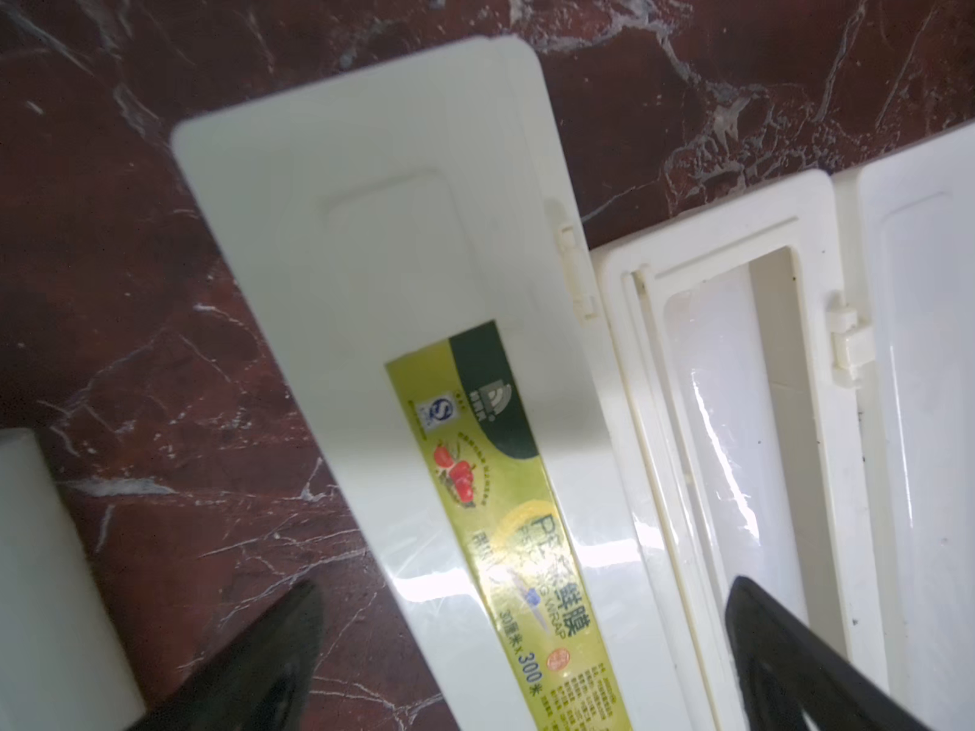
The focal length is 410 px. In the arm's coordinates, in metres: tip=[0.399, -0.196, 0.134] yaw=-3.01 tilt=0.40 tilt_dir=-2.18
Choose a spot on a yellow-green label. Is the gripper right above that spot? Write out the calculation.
Yellow-green label: pixel (446, 379)
Where the gripper would land: (499, 534)
Error right in the picture: about -0.013 m
Error up in the picture: about 0.044 m
Picture right, in the arm's axes = (cos(yaw), sin(yaw)) = (cos(-3.01), sin(-3.01)) = (-0.991, -0.131)
Picture up, in the arm's axes = (-sin(yaw), cos(yaw)) = (0.131, -0.991)
Move = error right * picture right + error up * picture up = -0.013 * (-0.991, -0.131) + 0.044 * (0.131, -0.991) = (0.019, -0.042) m
Target = tip + move = (0.399, -0.196) + (0.019, -0.042) = (0.418, -0.238) m
Distance to move = sqrt(0.019^2 + (-0.042)^2) = 0.046 m
Lined up (within 0.02 m)? 0.046 >= 0.02, so no
